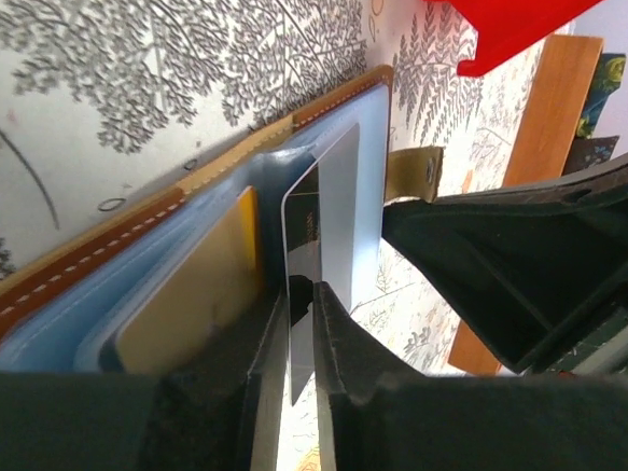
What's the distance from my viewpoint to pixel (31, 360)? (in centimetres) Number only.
8.0
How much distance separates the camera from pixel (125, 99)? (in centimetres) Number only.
8.6
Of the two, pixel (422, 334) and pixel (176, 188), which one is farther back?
pixel (422, 334)
